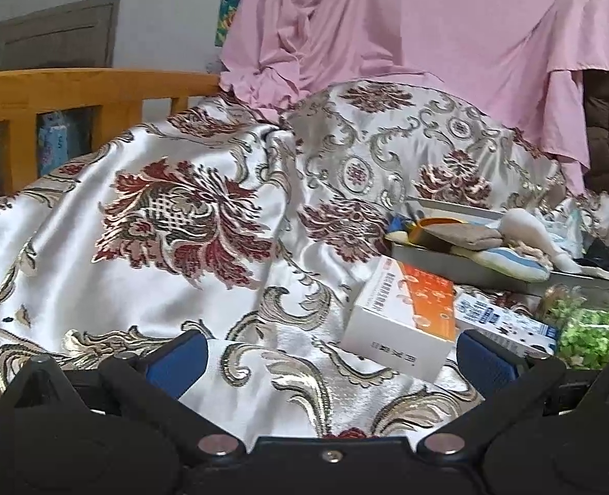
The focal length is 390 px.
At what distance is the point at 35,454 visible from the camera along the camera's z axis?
0.157 feet

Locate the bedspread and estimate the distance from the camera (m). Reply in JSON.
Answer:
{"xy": [147, 246], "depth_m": 0.264}

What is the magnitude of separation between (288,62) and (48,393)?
3.893ft

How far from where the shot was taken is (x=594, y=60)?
0.700 metres

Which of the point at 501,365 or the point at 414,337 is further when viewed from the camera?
the point at 414,337

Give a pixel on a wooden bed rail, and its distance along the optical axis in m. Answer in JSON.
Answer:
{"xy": [44, 96], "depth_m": 0.376}

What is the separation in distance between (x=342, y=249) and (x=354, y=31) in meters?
0.962

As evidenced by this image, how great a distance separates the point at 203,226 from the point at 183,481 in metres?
0.267

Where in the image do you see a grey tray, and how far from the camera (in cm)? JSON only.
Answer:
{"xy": [478, 269], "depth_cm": 41.4}

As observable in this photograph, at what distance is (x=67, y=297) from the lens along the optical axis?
20.8 cm

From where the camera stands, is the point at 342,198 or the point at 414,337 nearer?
the point at 414,337

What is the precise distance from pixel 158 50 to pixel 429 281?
1.424m

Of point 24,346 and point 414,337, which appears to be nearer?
point 24,346

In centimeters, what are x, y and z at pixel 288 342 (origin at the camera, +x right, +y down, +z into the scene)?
(-1.2, 7.0, 27.8)

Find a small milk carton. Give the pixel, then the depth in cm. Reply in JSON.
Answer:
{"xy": [503, 321], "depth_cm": 33.3}

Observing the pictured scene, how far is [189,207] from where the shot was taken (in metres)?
0.308

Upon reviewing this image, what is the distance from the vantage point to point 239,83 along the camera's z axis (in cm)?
86.6

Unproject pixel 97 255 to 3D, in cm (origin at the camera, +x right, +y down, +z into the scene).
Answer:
(-14.4, 0.6, 24.1)

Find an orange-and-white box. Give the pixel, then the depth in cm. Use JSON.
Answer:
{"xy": [405, 313], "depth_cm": 27.3}

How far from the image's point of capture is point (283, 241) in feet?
1.389

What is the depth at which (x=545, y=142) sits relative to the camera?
81.6 centimetres

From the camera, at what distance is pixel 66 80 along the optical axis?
40.8 centimetres
